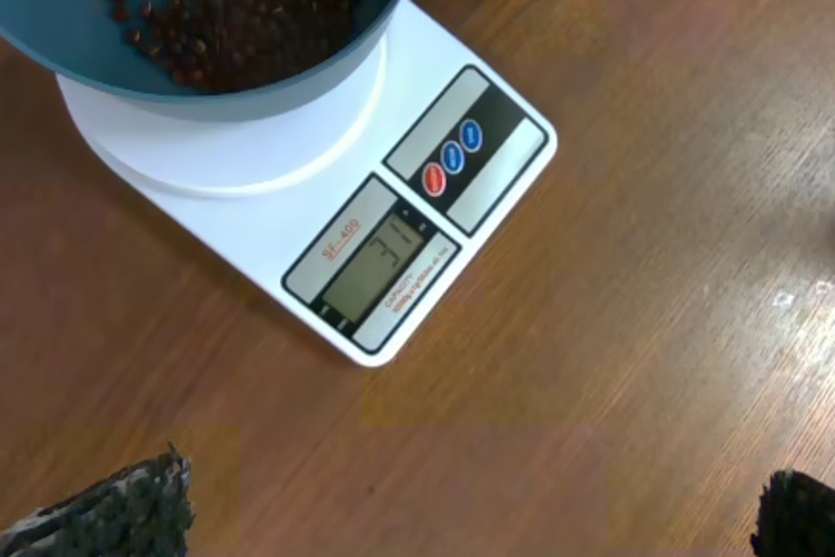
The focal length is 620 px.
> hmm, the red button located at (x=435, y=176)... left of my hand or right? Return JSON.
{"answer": "left"}
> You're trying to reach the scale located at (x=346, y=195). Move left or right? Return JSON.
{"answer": "left"}
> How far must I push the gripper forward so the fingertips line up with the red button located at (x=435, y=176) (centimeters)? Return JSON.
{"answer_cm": 22.0}
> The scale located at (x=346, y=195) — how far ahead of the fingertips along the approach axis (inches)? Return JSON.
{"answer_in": 8.1}
